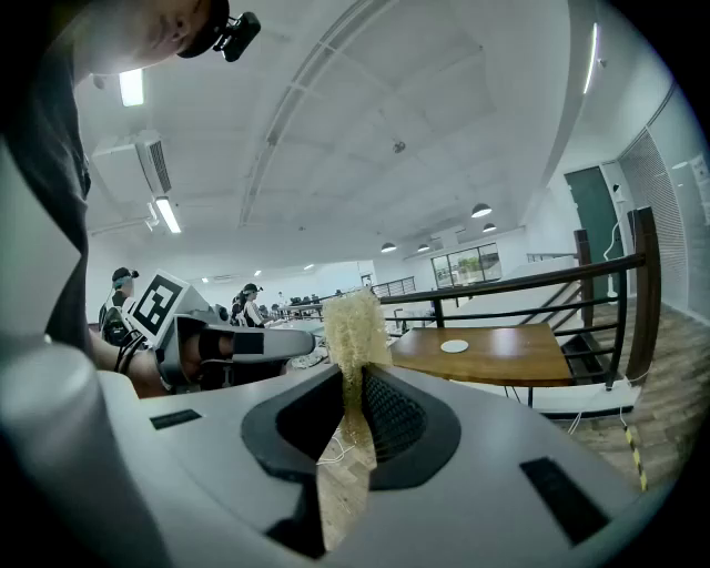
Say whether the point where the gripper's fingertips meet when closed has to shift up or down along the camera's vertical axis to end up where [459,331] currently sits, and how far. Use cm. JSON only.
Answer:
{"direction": "down", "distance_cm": 30.0}

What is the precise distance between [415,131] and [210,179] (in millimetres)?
3939

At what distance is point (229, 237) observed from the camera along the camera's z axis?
165.73 inches

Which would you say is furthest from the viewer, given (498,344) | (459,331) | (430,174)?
(430,174)

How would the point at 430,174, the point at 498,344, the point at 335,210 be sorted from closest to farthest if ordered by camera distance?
the point at 498,344 → the point at 430,174 → the point at 335,210

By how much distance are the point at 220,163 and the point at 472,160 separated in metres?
5.39

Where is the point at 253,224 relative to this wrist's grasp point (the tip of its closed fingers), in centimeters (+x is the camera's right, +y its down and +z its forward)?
(-292.2, -178.9, 438.1)

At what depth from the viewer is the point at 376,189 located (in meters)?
4.22

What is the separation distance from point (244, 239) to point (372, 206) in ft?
13.47

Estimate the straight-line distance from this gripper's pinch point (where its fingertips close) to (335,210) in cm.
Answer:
538.9

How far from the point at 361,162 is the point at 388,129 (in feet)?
3.10

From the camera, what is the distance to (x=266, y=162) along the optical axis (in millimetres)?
2288

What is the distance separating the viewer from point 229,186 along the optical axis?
2.61 m

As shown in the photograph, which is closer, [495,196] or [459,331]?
[459,331]

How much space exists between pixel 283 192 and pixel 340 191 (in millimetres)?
1443

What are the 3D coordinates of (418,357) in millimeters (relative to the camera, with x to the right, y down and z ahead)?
(404, 449, 903)

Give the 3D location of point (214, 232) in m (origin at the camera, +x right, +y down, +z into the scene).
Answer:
(-3.919, -1.436, 3.934)

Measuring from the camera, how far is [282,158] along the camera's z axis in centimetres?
258.8

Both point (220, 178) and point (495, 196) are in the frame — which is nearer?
point (220, 178)

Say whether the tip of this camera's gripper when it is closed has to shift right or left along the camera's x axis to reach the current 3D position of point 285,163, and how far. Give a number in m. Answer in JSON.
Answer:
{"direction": "left", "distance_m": 1.262}

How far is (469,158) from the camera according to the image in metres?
2.99

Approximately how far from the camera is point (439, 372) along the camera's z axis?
2.316 feet

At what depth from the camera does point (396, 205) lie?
5.19m

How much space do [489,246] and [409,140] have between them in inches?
234.56

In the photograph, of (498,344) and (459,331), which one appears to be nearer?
(498,344)

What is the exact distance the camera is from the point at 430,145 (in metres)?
2.77

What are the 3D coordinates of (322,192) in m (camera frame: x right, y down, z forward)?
(-0.732, -2.313, 3.977)
